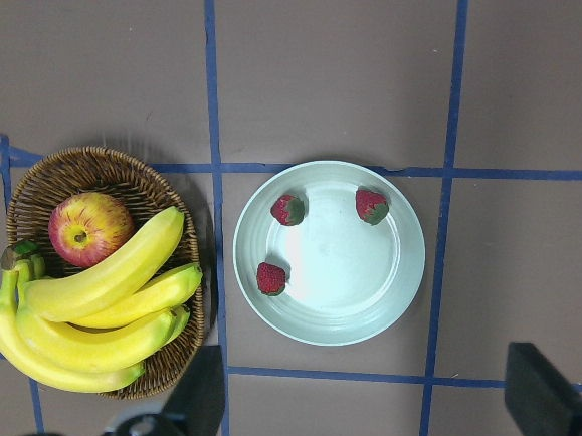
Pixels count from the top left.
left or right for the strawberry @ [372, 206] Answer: Right, as far as I can tell.
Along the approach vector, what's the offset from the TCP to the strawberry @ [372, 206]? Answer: Still 11.8 inches.
